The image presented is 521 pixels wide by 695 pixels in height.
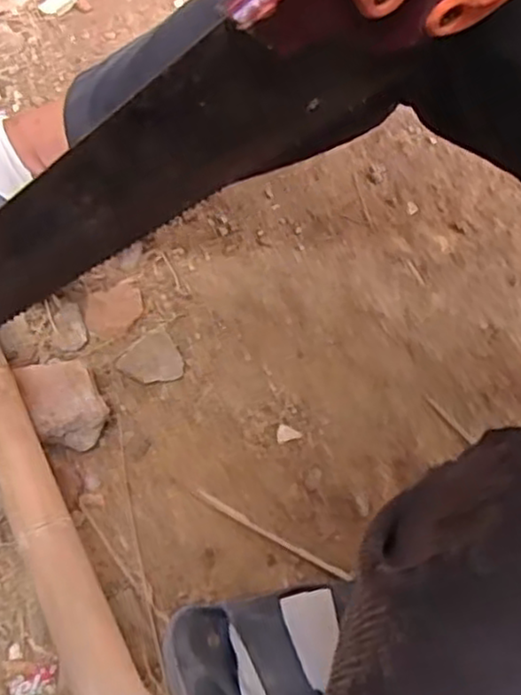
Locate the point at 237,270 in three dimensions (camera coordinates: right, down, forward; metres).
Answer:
(-0.025, -0.081, 0.724)

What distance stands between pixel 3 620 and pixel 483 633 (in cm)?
47.6

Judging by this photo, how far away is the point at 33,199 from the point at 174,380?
0.385 metres

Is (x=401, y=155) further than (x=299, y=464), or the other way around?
(x=401, y=155)

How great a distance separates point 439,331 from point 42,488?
397 millimetres

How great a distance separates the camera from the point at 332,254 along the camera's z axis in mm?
746

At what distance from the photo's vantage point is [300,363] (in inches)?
26.94

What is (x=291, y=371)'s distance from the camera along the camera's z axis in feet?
2.230

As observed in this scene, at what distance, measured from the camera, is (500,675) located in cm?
14.8

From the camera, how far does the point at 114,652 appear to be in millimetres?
452

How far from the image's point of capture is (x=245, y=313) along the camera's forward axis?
702 millimetres

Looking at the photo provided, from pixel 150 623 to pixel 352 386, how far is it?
26.4 cm

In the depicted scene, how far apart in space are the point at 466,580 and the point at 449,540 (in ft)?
0.052

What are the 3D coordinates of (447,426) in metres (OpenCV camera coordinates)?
(0.156, 0.062, 0.664)

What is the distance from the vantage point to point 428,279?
0.723 metres

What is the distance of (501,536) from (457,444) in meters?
0.498

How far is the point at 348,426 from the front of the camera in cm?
65.5

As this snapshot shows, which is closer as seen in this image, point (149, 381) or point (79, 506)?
point (79, 506)

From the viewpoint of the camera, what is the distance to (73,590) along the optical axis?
462mm

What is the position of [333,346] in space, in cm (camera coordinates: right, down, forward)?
(6.5, -0.6, 69.5)

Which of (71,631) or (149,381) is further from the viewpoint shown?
(149,381)

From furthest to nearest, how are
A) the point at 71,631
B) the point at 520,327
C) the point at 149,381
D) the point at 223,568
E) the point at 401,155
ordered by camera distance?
the point at 401,155 > the point at 520,327 > the point at 149,381 > the point at 223,568 > the point at 71,631

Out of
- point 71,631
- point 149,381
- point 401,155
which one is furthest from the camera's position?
point 401,155
